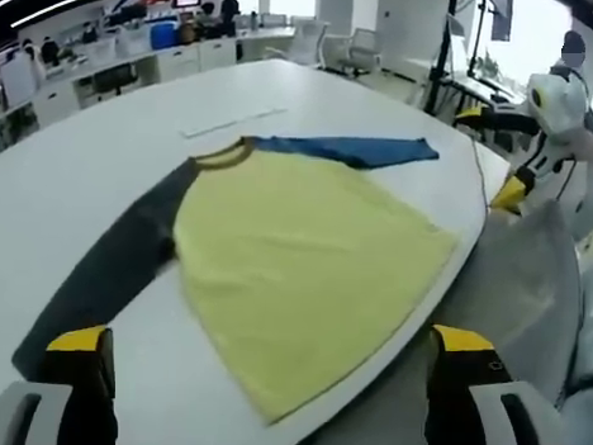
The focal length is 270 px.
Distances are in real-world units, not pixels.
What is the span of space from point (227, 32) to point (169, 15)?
21.207 ft

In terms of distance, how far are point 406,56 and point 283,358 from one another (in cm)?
540.5

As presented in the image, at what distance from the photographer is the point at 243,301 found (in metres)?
0.288

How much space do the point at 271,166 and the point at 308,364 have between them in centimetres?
34.4

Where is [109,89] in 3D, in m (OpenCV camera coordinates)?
(-2.118, -1.545, 2.251)

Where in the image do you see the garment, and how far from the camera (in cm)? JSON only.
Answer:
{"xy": [295, 257], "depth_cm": 33.9}

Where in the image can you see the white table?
(17, 219)

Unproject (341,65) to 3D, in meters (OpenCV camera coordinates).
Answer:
(0.663, -2.133, 3.190)

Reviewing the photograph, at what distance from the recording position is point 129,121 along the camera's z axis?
2.059ft

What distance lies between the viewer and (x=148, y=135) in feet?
1.853

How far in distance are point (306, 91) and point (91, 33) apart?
8.394m

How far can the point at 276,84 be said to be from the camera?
2.850ft

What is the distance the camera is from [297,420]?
20.2 centimetres

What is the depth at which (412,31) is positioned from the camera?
362.4 cm

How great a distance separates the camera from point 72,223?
34.0cm

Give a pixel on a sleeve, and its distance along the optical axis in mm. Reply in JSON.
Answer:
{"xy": [99, 277], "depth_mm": 280}

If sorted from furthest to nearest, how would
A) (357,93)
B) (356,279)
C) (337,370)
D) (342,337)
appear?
1. (357,93)
2. (356,279)
3. (342,337)
4. (337,370)

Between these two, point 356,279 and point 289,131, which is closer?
point 356,279

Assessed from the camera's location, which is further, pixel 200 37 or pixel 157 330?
pixel 200 37

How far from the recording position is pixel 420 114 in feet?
2.584
